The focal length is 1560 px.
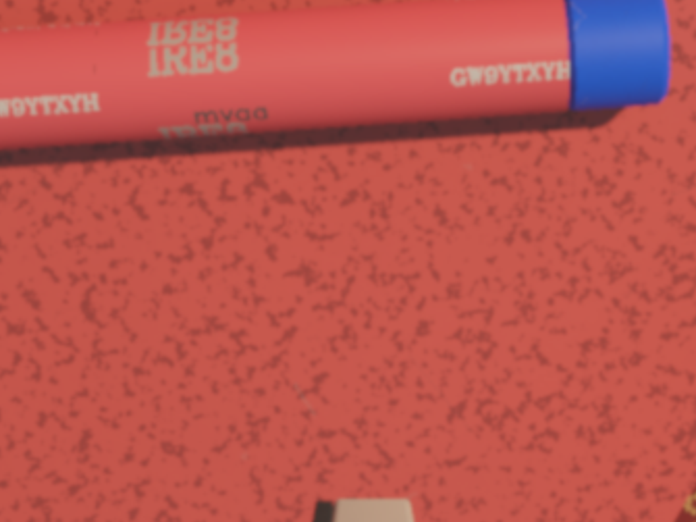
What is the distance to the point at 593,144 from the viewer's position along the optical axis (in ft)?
0.791

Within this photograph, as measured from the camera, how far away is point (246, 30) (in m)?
0.224

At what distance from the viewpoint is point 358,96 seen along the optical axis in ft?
0.731

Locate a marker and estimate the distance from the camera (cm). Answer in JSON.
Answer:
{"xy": [239, 73], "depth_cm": 22.2}

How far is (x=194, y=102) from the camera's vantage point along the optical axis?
224 millimetres

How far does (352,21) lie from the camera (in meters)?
0.223

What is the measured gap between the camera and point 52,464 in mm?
261
